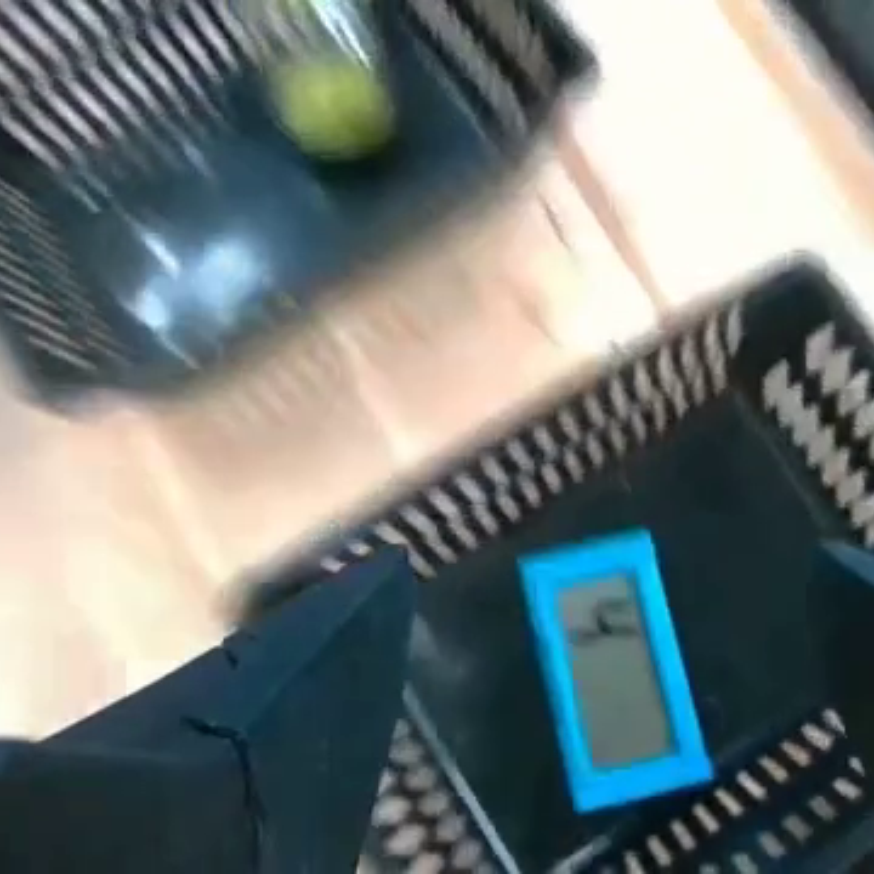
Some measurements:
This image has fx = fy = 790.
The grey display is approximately 21 mm in width.
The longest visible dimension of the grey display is 45 mm.
